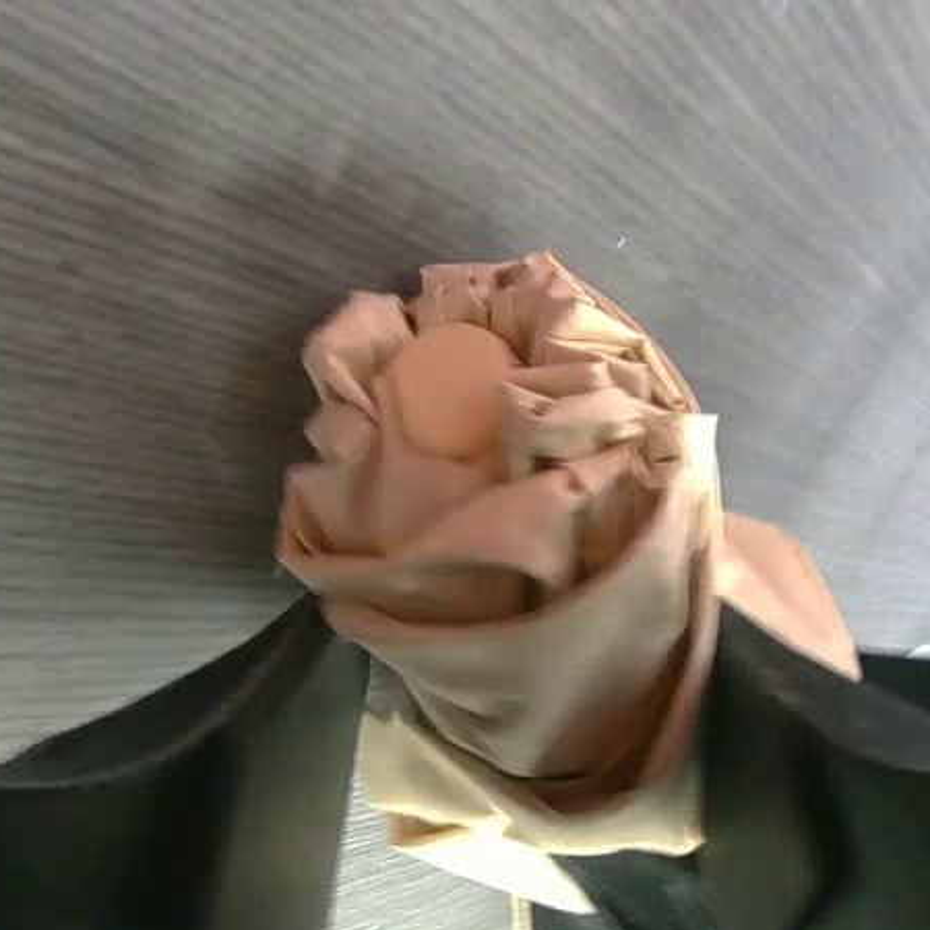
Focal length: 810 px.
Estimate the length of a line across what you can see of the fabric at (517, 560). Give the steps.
True size ≈ 9.8 cm
Endpoints: (361, 293), (689, 851)
Size in the image = √((689 - 361)² + (851 - 293)²) = 647 px
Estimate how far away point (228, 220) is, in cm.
10.3
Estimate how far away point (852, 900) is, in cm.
6.6
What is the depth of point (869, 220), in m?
0.204
